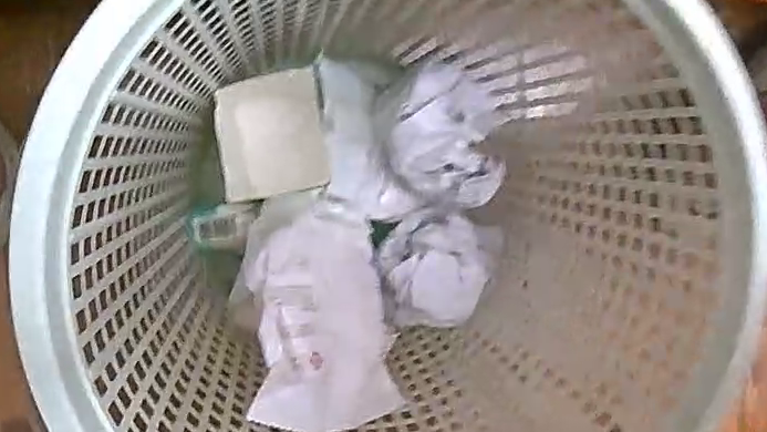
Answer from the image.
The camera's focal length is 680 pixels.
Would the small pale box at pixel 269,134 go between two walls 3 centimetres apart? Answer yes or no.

no

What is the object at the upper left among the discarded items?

It is a pale, square, box-like object.

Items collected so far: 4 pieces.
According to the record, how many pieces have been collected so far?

4 pieces

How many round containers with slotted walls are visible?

There is one such container.

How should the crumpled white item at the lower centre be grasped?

Pinch a raised fold gently.

